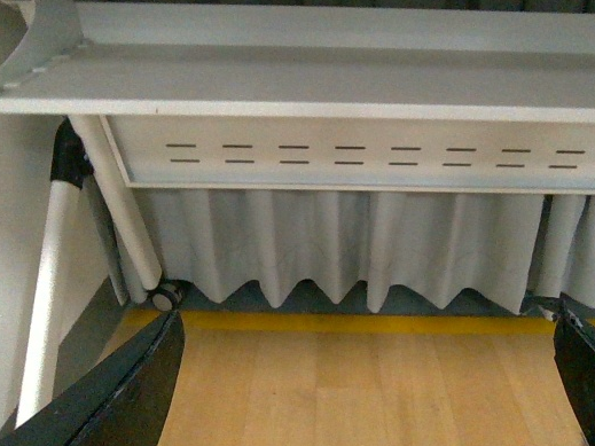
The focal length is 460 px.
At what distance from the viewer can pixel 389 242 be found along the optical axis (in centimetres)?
87.7

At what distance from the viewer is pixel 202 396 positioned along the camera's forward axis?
0.77 metres

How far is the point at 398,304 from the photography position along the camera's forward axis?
926mm

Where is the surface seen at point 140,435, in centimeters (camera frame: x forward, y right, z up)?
(8.3, -2.8, -3.8)

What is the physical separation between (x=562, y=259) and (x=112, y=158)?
0.80 metres

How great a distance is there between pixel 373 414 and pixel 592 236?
50.3cm

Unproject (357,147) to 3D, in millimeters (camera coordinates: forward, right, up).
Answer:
(750, 99, 125)

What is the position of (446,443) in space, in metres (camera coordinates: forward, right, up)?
(0.699, 0.231, -0.342)

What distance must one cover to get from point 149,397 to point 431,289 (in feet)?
2.93

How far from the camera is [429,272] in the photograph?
3.006 feet

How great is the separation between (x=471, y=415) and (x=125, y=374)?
0.78 metres

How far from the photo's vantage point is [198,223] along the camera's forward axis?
0.87 m

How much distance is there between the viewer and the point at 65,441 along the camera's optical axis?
6.6 centimetres

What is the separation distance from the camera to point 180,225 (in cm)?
90.7

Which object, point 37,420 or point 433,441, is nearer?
point 37,420

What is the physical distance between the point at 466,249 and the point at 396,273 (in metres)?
0.15

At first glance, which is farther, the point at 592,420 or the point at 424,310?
the point at 424,310

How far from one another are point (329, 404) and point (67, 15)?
703 millimetres

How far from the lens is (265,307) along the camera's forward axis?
919 millimetres

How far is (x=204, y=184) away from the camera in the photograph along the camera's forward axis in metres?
0.80

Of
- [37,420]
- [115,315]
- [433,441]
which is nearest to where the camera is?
[37,420]

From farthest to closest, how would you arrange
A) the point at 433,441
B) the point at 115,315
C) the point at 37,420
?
the point at 115,315
the point at 433,441
the point at 37,420
